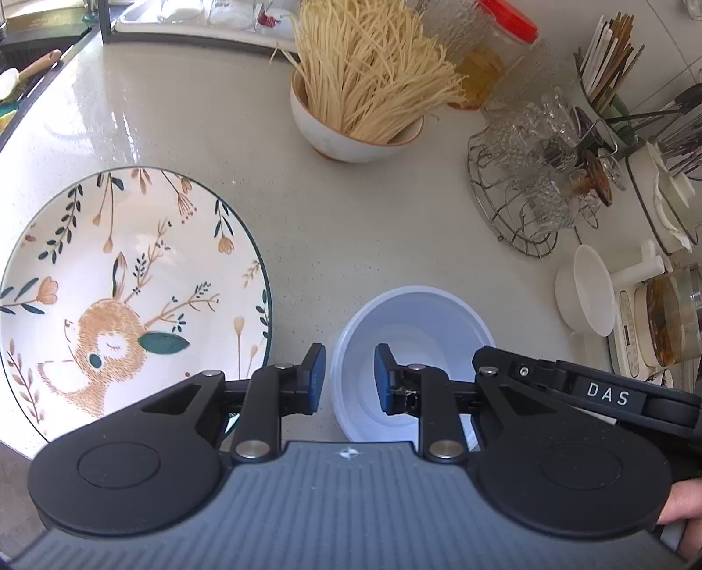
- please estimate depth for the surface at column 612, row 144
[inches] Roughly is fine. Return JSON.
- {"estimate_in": 14}
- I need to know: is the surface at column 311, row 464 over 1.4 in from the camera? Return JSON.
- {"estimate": true}
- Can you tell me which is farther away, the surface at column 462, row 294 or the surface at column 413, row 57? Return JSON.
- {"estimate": "surface at column 462, row 294"}
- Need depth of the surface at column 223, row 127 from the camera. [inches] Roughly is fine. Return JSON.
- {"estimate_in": 10}
